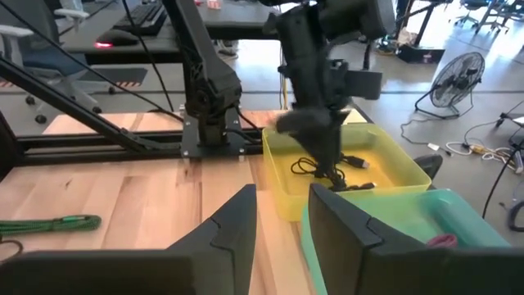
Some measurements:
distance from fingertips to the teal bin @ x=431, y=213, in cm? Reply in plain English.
The fingertips are 43.0 cm from the teal bin.

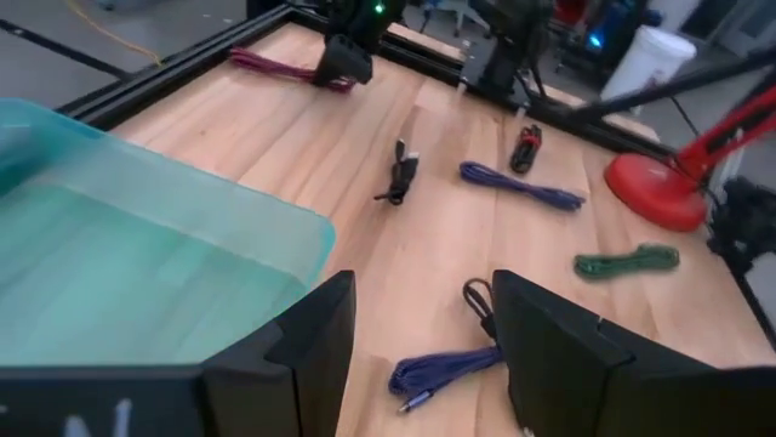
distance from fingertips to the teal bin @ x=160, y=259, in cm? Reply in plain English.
The fingertips are 26.1 cm from the teal bin.

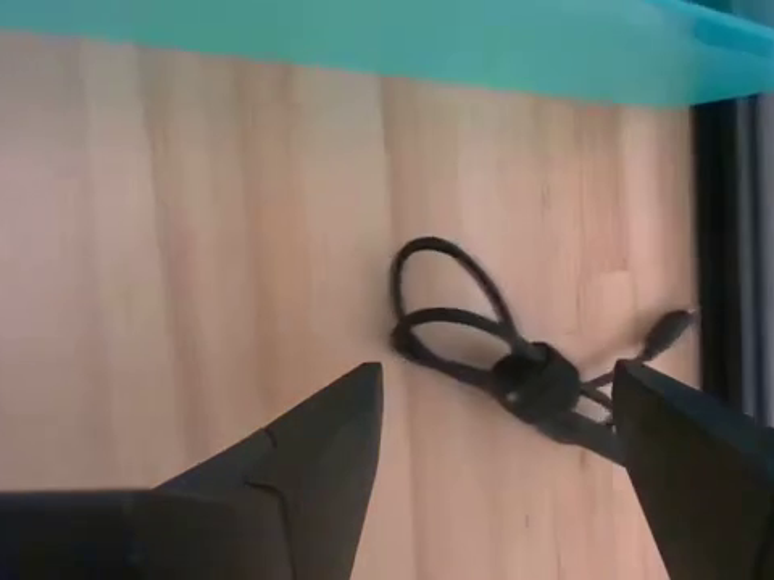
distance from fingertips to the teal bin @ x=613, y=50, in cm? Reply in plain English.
The fingertips are 8.4 cm from the teal bin.

